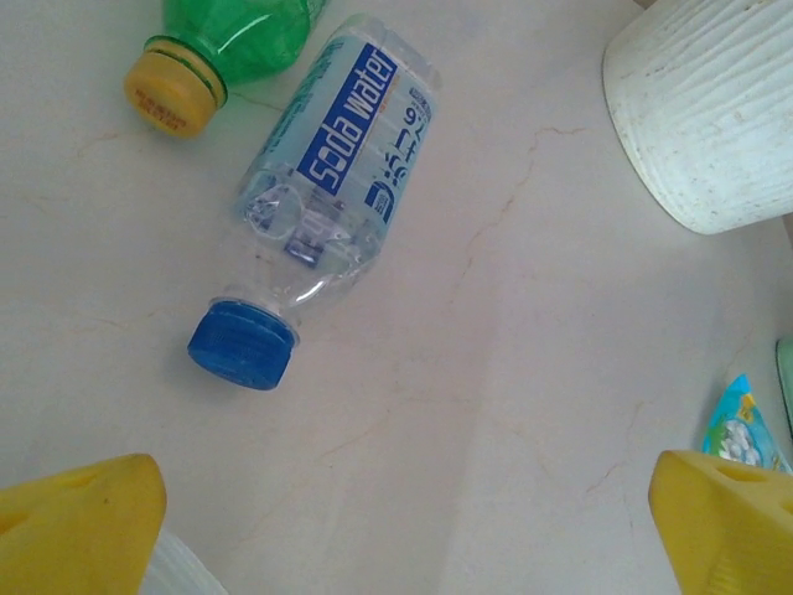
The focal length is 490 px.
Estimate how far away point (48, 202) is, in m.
0.168
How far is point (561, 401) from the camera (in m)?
0.287
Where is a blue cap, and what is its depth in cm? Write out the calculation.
Pixel: (243, 343)
Endpoints: (199, 322), (286, 365)
Size in the image = √((286 - 199)² + (365 - 322)²) = 97 px
True size ≈ 3.1 cm
Distance from the camera = focal length × true size / size in the image = 490 × 3.1 / 97 = 15.7 cm
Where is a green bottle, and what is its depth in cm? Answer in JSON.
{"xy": [216, 44], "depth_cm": 17.8}
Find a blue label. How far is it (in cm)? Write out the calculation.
Pixel: (331, 154)
Endpoints: (329, 108), (368, 129)
Size in the image = √((368 - 329)² + (129 - 108)²) = 44 px
True size ≈ 1.6 cm
Distance from the camera = focal length × true size / size in the image = 490 × 1.6 / 44 = 17.8 cm
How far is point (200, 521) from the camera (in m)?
0.167
